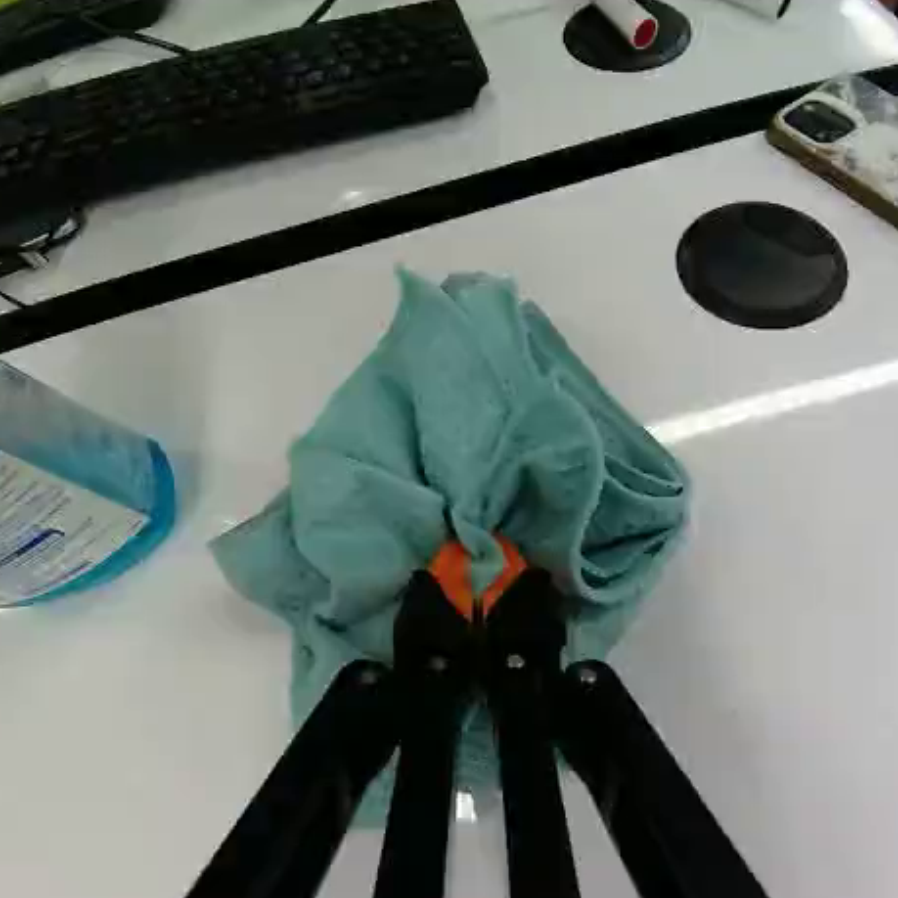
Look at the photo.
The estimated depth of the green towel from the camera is 0.15 meters.
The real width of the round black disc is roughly 0.09 meters.
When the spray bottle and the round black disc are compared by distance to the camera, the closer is the spray bottle.
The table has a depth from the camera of 0.21 meters.
